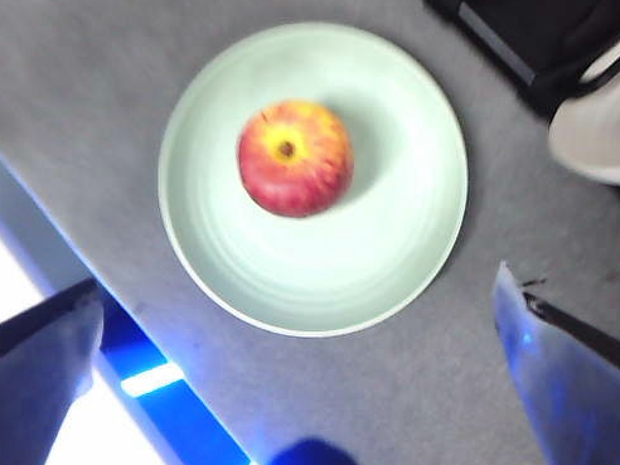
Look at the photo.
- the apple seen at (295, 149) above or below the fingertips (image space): above
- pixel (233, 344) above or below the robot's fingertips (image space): below
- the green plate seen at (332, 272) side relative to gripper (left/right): right
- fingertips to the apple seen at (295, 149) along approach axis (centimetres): 19.2
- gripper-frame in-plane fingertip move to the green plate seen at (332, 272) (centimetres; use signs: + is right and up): 2.0, -11.8
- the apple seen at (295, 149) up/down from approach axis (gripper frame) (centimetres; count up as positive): -2.4
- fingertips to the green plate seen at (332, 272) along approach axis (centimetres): 21.5
